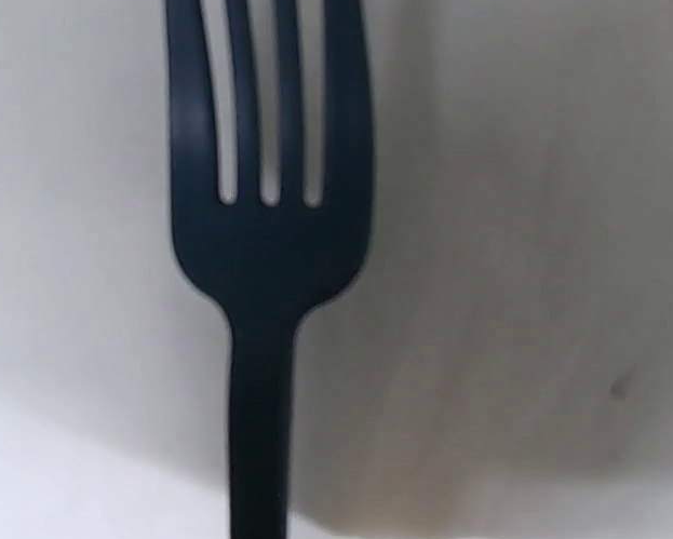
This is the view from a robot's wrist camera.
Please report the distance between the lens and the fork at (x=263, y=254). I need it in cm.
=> Roughly 8.1 centimeters
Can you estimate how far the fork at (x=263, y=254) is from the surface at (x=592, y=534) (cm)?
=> Roughly 7.0 centimeters
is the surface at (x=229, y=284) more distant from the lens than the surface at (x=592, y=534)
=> No
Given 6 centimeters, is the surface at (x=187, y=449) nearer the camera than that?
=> No
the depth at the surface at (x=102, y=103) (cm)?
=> Roughly 9.5 centimeters
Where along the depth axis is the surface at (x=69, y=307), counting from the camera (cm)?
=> Roughly 10.6 centimeters
